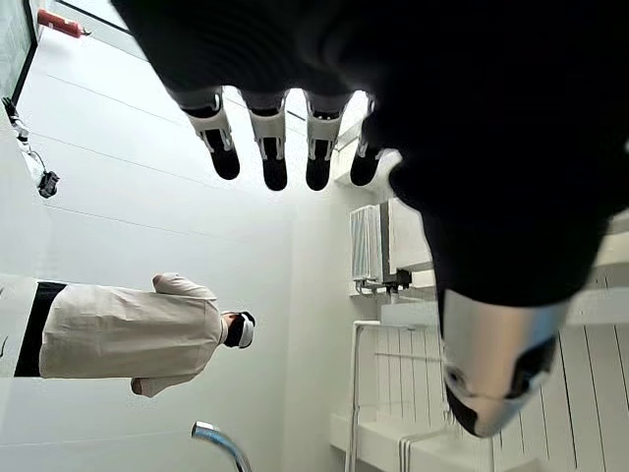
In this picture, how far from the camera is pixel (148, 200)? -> 68.2 in.
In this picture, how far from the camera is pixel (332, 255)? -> 88.4 in.
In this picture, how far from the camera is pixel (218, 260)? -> 72.8 in.
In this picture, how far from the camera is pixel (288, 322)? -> 77.9 in.
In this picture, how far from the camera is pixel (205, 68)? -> 3.1 in.
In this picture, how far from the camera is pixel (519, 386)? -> 4.1 in.
